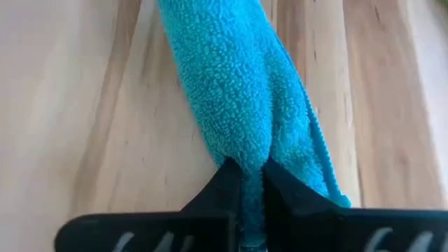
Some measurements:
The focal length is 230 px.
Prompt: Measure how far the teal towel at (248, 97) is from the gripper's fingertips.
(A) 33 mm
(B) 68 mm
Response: A

